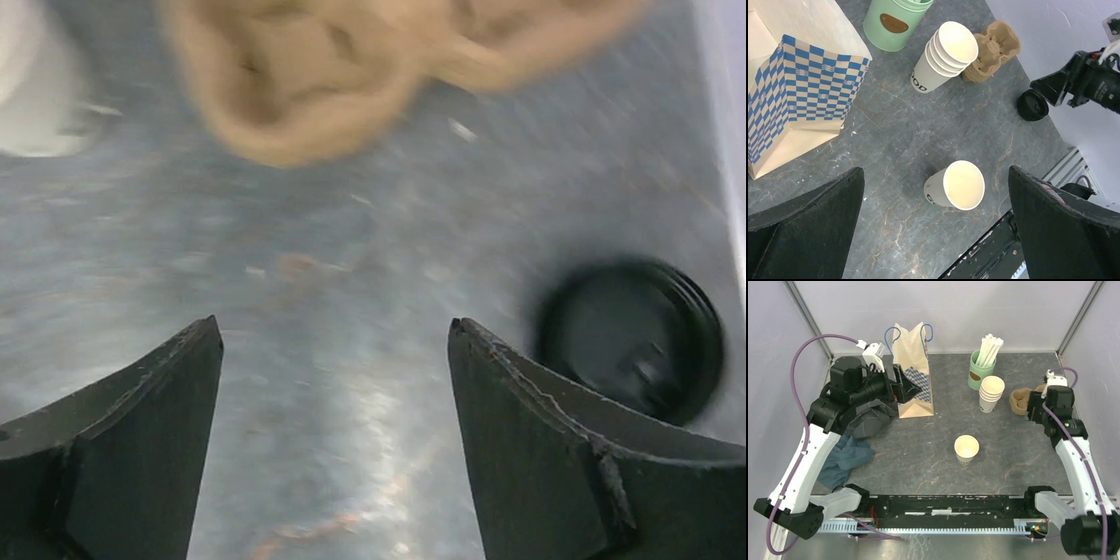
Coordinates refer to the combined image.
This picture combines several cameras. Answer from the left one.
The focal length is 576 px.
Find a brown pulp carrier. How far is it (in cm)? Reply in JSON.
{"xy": [376, 39], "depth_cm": 26.6}
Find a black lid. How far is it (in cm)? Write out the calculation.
Position in the image: (629, 341)
Edge pixels: (556, 290), (723, 373)
Size in the image = sqrt((723 - 556)**2 + (373 - 290)**2) = 186 px
Real size ~ 9.2 cm
Distance from the camera = focal length * real size / size in the image = 576 * 9.2 / 186 = 28.5 cm
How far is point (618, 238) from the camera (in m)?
0.331
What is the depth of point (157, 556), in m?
0.099
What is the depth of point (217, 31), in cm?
26.4
